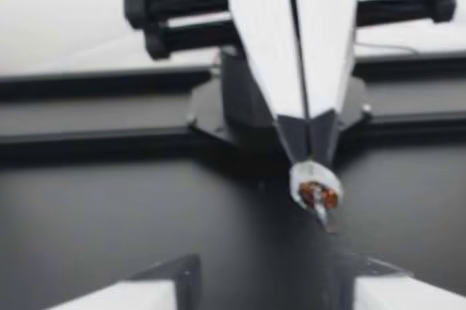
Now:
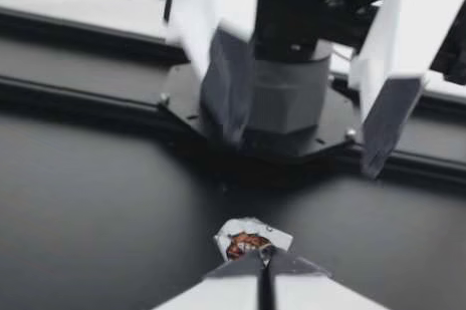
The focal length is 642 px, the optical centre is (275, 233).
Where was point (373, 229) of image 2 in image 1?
[406, 190]
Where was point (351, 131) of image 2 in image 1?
[366, 107]
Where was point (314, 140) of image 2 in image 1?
[336, 124]
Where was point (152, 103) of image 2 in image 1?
[182, 127]
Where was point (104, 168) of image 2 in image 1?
[153, 192]
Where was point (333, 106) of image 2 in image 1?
[347, 89]
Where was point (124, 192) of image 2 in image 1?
[174, 208]
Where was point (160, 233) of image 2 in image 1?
[213, 236]
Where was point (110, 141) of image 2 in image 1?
[153, 168]
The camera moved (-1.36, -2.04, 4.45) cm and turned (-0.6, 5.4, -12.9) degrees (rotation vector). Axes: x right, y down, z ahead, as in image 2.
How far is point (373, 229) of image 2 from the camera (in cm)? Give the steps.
In image 1: (406, 190)
Lens distortion: small
Corrected for the turn = (406, 190) rotated by (0.6, -5.4, 12.9) degrees = (351, 207)
Shift in x = 351 - 373 = -22 px
Pixels from centre = 351 - 275 = 76 px
Depth = (focal length * move right - pixels from centre * move ahead) / shift = (642 * (-1.36) - 76 * 4.45) / (-22) = (-873.12 - 338.2) / (-22) = -1211.32 / (-22) = 55.1 cm
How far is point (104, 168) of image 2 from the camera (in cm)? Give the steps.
In image 1: (153, 192)
Lens distortion: small
Corrected for the turn = (153, 192) rotated by (0.6, -5.4, 12.9) degrees = (103, 151)
Shift in y = 151 - 168 = -17 px
Pixels from centre = 151 - 233 = -82 px
Depth = (focal length * move down - pixels from centre * move ahead) / shift = (642 * (-2.04) - (-82) * 4.45) / (-17) = (-1309.68 - (-364.9)) / (-17) = -944.78 / (-17) = 55.6 cm
